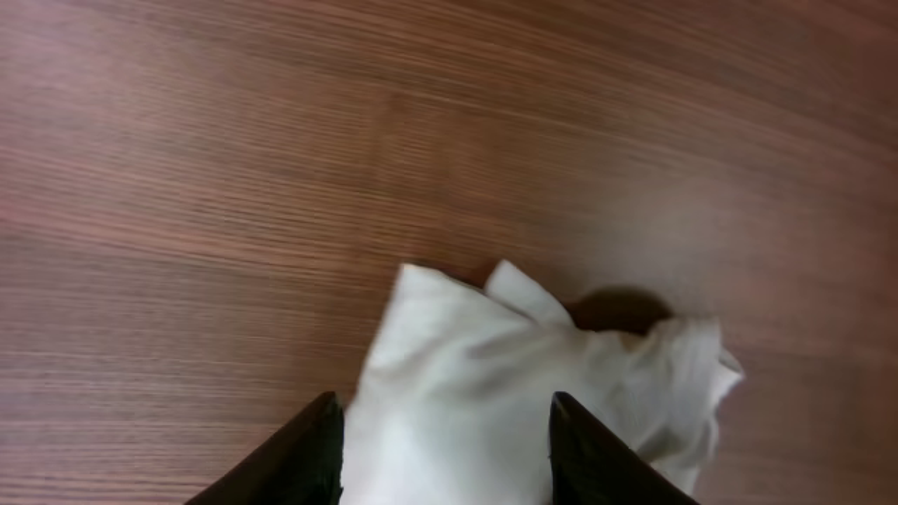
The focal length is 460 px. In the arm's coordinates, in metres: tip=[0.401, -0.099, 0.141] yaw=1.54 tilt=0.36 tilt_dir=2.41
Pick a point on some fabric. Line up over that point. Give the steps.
Fabric: at (474, 355)
Spot straight below the gripper: (380, 265)
Gap right in the picture ≈ 0.050 m
Gap up in the picture ≈ -0.050 m
Picture right, in the arm's axes = (cos(yaw), sin(yaw)) = (cos(1.54), sin(1.54)) = (0.031, 1.000)
Picture up, in the arm's axes = (-sin(yaw), cos(yaw)) = (-1.000, 0.031)
Move = gap right × picture right + gap up × picture up = 0.050 × (0.031, 1.000) + (-0.050) × (-1.000, 0.031) = (0.052, 0.048) m
New position = tip + move = (0.401, -0.099) + (0.052, 0.048) = (0.453, -0.051) m
Length of the move = √(0.052² + 0.048²) = 0.071 m
Already lined up (within 0.02 m)? 0.071 ≥ 0.02, so no
